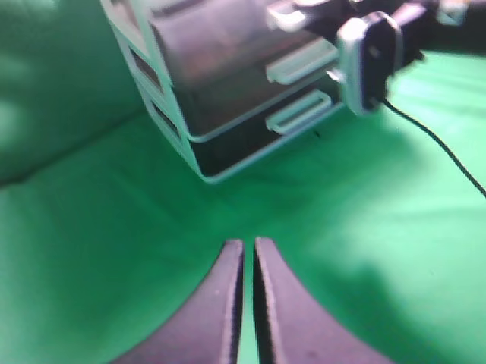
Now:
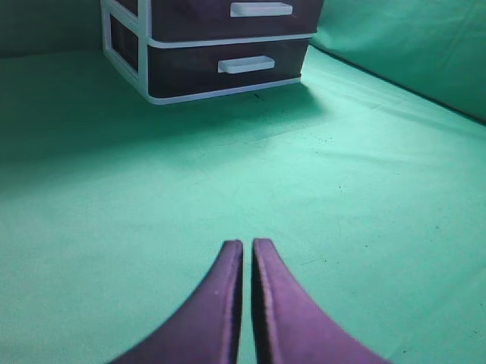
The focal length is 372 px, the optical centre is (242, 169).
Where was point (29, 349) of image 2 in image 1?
out of view
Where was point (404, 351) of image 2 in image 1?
out of view
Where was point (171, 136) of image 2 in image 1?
[234, 231]
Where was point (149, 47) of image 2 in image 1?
[190, 141]
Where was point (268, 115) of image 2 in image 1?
[332, 166]
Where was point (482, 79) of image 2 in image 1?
out of view
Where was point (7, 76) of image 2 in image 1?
[71, 183]
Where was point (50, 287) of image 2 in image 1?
out of view
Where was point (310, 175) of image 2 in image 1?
[392, 261]
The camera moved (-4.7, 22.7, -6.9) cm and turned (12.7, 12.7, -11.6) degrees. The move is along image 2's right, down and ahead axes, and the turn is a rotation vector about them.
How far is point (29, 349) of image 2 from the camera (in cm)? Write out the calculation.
Same point in image 1: out of view, so can't triangulate
Estimated depth ≈ 27.7 cm
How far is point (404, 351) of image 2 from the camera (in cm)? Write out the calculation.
Same point in image 1: out of view, so can't triangulate
Estimated depth ≈ 32.3 cm
